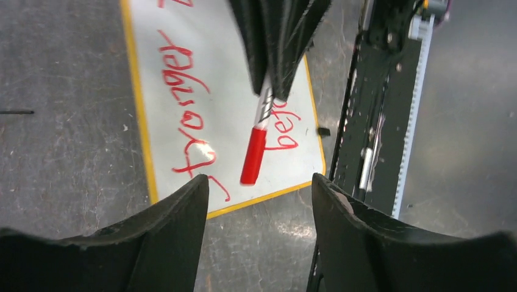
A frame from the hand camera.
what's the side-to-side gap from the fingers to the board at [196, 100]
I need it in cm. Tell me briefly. The side-to-side move that centers the gripper on the board at [196, 100] is 6.7 cm left.
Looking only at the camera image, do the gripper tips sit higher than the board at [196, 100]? No.
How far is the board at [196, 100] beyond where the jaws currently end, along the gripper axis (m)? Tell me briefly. Looking down the gripper's axis, the fingertips are behind the board at [196, 100] by 0.134 m.
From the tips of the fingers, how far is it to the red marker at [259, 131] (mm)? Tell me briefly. The distance separating the red marker at [259, 131] from the fingertips is 44 mm.
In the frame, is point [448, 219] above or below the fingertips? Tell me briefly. Point [448, 219] appears below the fingertips in the frame.
